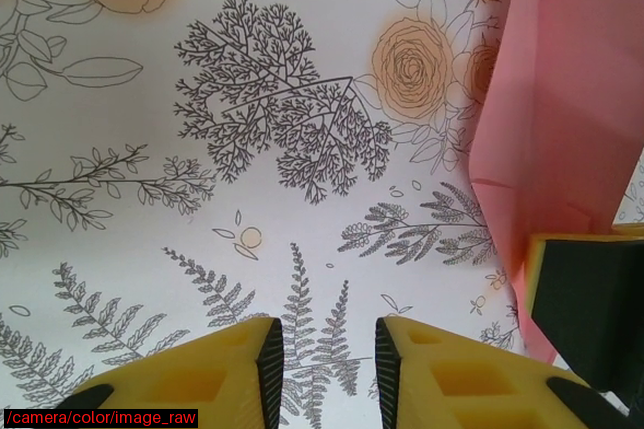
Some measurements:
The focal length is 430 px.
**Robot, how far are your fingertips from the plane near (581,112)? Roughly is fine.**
The distance from the fingertips to the plane near (581,112) is 154 mm.

